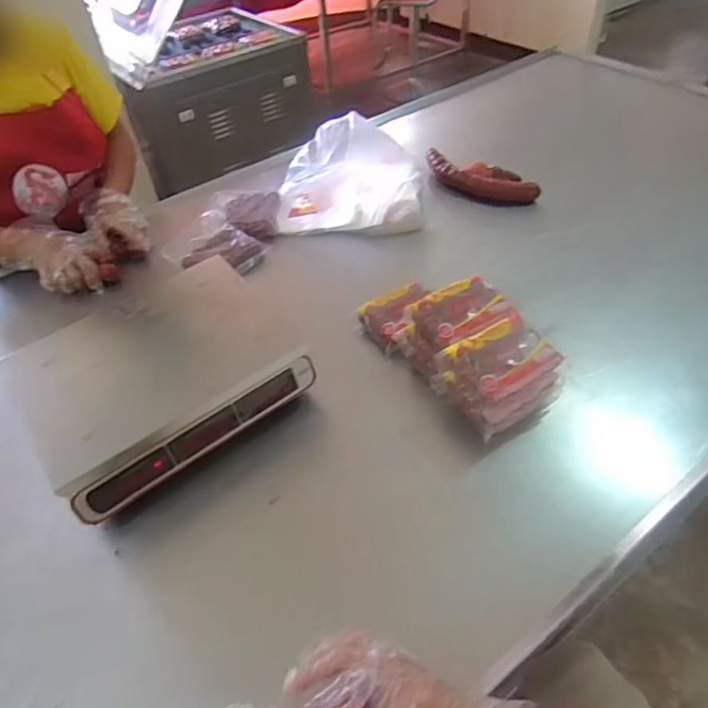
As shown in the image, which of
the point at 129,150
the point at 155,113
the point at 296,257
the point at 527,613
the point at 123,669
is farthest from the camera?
the point at 155,113

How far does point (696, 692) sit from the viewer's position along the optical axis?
3.863 ft

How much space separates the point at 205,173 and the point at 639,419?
1.67 m

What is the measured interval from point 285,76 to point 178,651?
1.87 meters

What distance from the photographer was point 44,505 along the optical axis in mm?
710

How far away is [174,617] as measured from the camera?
0.61 metres

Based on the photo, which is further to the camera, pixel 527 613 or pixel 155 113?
pixel 155 113

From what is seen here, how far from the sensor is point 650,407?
82.1cm

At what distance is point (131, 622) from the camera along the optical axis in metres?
0.60

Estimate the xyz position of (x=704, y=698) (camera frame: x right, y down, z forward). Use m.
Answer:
(0.751, 0.738, 1.169)

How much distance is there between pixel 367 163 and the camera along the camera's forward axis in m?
1.05

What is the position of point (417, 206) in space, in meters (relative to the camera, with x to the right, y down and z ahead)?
(0.123, -0.286, 1.055)

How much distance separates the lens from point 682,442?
79.5 cm

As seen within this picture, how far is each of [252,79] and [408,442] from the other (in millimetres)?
1607

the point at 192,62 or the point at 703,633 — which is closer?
the point at 703,633

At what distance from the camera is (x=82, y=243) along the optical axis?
100.8cm

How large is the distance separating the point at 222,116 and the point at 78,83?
902 mm

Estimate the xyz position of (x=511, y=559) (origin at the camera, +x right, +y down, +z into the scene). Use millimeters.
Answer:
(214, 279, 741)

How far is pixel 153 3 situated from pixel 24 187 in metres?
1.05

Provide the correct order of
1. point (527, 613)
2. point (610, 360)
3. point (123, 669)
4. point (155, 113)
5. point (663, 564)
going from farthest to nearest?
point (155, 113), point (663, 564), point (610, 360), point (527, 613), point (123, 669)

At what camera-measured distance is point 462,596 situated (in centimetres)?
72.0

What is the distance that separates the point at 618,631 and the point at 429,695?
3.515 feet

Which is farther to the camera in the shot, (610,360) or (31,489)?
(610,360)
